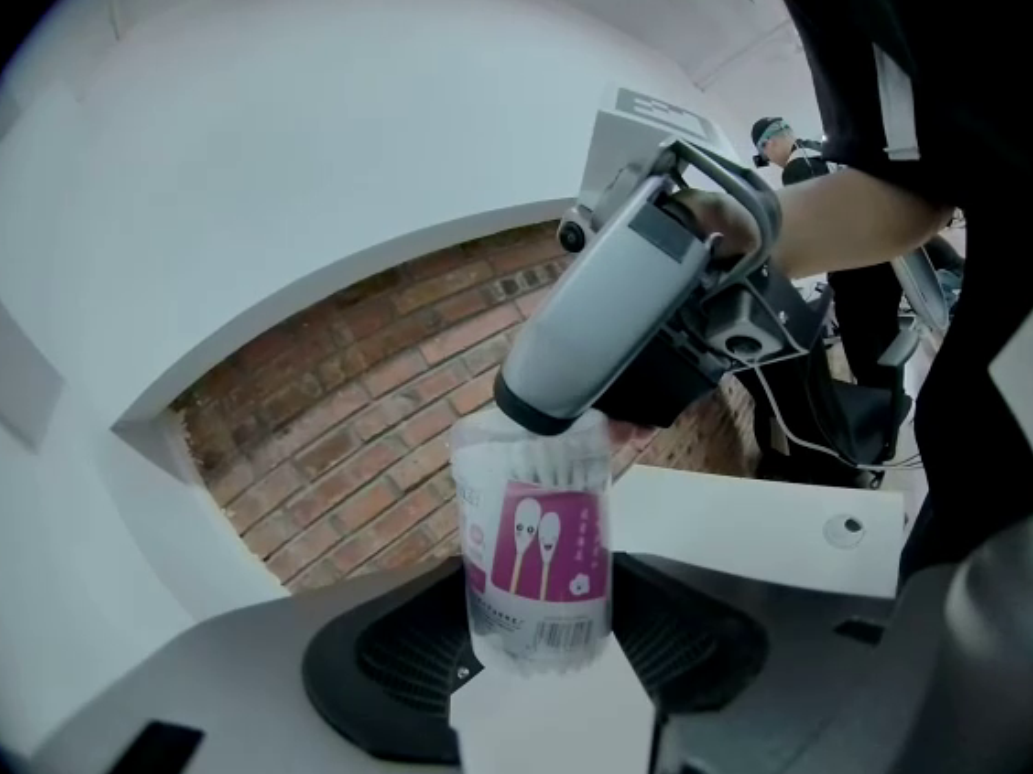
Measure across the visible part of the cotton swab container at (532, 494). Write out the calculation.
Real size ~ 4.4 cm
Opposite edges: (460, 539), (607, 539)
Apparent size = 607 - 460 = 147 px
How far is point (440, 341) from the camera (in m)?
0.523
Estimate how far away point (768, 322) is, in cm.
9.3
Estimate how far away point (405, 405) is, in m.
0.490
